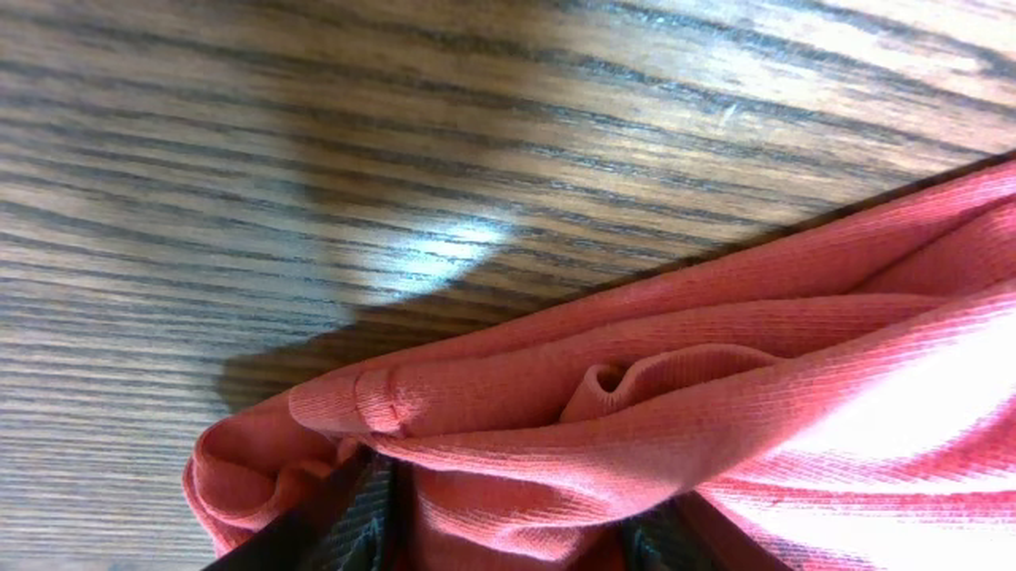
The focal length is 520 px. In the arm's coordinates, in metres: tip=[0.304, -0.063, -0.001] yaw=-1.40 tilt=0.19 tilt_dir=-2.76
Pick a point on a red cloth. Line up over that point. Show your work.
Red cloth: at (785, 379)
Spot straight below the gripper: (504, 469)
Error right in the picture ≈ 0.034 m
Error up in the picture ≈ 0.038 m
Picture right, in the arm's axes = (cos(yaw), sin(yaw)) = (cos(-1.40), sin(-1.40)) = (0.170, -0.985)
Picture up, in the arm's axes = (-sin(yaw), cos(yaw)) = (0.985, 0.170)
Move = error right × picture right + error up × picture up = 0.034 × (0.170, -0.985) + 0.038 × (0.985, 0.170) = (0.043, -0.027) m
New position = tip + move = (0.304, -0.063) + (0.043, -0.027) = (0.347, -0.090) m
Distance to move = √(0.043² + (-0.027)²) = 0.051 m
Lined up already (within 0.02 m)? 0.051 ≥ 0.02, so no
